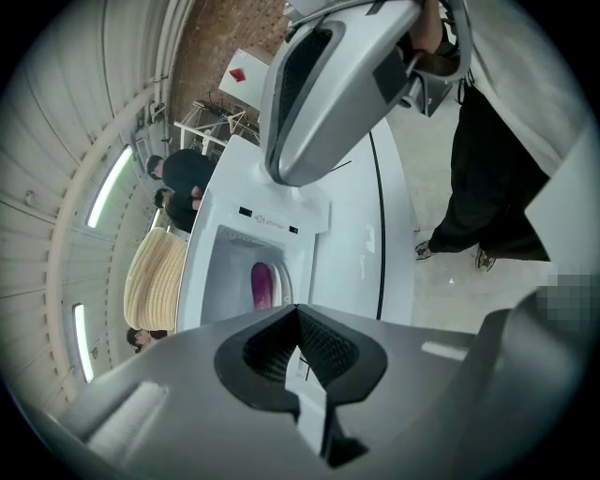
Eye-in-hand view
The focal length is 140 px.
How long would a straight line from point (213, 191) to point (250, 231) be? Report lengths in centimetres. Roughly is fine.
8cm.

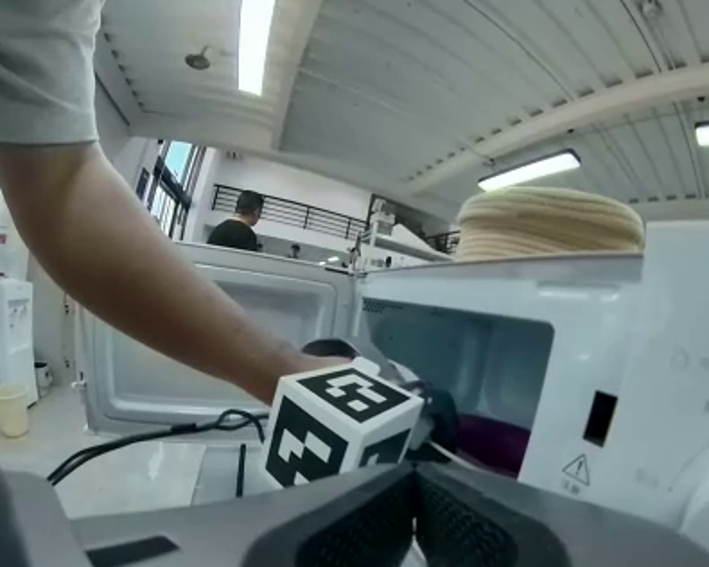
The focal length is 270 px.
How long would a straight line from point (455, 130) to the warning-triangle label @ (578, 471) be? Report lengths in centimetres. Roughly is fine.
279cm.

